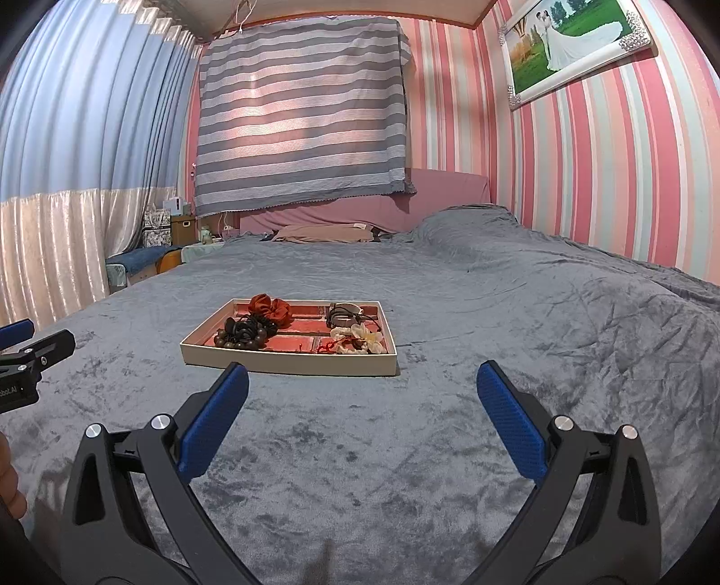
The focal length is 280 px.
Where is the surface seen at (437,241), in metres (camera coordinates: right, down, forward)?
(0.415, -0.241, 1.444)

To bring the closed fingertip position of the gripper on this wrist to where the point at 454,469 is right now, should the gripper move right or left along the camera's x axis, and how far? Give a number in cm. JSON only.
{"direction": "right", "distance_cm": 9.2}

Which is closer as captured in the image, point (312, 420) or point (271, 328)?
point (312, 420)

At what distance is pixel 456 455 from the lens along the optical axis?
0.236 m

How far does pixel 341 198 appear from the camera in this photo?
6.593 ft

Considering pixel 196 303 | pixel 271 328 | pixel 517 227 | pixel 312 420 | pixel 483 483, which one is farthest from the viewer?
pixel 517 227

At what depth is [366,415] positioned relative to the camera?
0.302 m

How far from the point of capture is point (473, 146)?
2016 mm

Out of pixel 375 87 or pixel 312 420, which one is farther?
pixel 375 87

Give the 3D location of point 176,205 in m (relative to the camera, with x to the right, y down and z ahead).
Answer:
(-1.590, -0.698, 1.964)

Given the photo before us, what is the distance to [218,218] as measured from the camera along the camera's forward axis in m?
2.103

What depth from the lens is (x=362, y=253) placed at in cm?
137.6

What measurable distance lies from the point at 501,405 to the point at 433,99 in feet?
8.173

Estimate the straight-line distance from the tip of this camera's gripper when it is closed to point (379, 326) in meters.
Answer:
0.419

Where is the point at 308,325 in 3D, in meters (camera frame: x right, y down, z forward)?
(-0.103, 0.078, 0.547)

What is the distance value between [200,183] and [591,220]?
268.9 centimetres

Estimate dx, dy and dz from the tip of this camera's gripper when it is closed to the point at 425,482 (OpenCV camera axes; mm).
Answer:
(60, 146, 78)

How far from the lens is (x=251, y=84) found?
5.647ft

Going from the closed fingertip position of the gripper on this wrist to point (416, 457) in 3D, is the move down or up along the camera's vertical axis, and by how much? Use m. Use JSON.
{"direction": "down", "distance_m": 0.136}

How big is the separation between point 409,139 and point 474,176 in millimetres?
609

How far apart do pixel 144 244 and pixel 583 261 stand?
2639 millimetres

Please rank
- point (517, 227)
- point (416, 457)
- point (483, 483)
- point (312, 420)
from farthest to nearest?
point (517, 227) > point (312, 420) > point (416, 457) > point (483, 483)

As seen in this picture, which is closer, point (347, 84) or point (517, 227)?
point (517, 227)

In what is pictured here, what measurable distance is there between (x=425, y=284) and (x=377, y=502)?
717 millimetres

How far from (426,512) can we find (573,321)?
0.436m

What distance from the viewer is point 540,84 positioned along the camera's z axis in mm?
1070

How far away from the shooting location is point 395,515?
0.173 metres
